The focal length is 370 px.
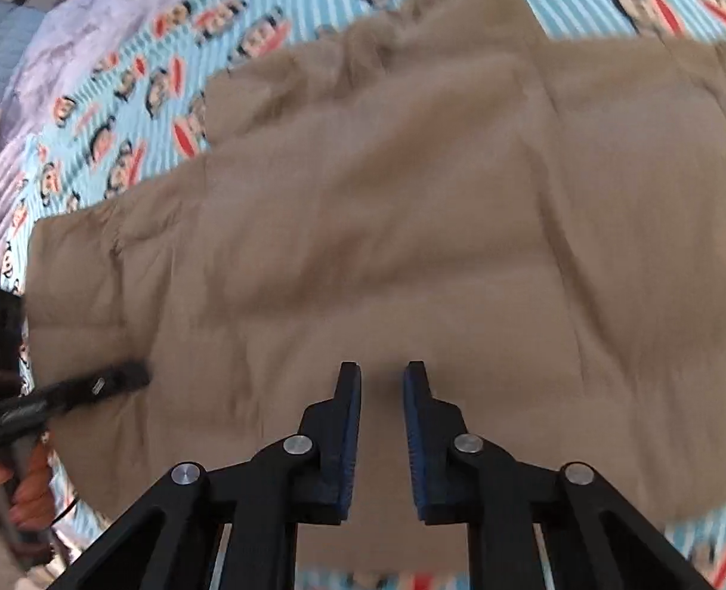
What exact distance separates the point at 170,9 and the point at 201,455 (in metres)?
0.555

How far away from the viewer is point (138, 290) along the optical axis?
0.215 metres

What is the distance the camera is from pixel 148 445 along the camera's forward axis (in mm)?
203

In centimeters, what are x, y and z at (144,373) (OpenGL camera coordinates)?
(-14.5, -5.3, -20.8)

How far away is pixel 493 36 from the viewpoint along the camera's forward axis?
162 mm

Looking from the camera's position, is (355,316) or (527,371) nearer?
(527,371)

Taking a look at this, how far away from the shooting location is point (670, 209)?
0.109 metres

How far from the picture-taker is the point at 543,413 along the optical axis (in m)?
0.122

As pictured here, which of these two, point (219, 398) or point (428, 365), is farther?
point (219, 398)

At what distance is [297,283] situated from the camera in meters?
0.161

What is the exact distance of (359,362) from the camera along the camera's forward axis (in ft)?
0.486

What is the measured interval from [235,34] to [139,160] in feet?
0.590

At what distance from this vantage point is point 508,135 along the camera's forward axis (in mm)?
136

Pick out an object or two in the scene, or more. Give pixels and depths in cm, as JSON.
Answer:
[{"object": "tan jacket", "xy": [448, 203], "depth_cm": 14.0}]

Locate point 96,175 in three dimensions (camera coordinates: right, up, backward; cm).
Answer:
(-36.1, 15.5, -37.7)

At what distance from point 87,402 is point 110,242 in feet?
0.401

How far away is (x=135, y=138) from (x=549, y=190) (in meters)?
0.447

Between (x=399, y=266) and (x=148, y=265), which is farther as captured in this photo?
(x=148, y=265)
